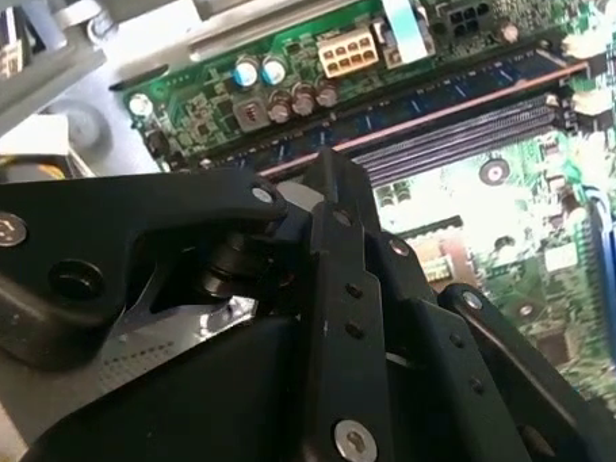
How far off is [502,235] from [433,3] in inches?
4.02

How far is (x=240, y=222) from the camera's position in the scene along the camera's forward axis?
0.338ft

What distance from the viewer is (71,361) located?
69mm

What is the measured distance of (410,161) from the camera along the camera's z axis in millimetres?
202

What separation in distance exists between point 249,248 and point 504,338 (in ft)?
0.176

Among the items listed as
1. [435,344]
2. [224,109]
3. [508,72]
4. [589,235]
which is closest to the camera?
[435,344]

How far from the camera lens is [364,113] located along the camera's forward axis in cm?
18.2

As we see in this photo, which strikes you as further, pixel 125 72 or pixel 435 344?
pixel 125 72

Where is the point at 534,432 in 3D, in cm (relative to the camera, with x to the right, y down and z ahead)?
(4.0, 3.6, 9.6)

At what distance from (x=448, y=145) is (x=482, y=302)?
9.7 centimetres

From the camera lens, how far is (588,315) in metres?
0.250

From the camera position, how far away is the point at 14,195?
0.251ft

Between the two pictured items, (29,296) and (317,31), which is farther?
(317,31)

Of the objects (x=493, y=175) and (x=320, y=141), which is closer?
(x=320, y=141)

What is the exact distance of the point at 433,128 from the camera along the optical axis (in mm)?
196

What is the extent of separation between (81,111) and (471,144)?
153mm

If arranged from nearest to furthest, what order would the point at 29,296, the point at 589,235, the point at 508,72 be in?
the point at 29,296, the point at 508,72, the point at 589,235

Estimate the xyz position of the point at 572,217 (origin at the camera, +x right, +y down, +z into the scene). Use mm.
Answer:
(111, -6, 221)

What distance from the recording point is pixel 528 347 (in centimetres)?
10.8

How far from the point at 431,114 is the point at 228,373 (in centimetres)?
11.7

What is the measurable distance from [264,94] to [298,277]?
11.0 centimetres

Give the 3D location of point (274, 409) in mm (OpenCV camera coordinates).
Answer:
(-4, 24, 72)

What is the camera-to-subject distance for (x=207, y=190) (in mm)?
103
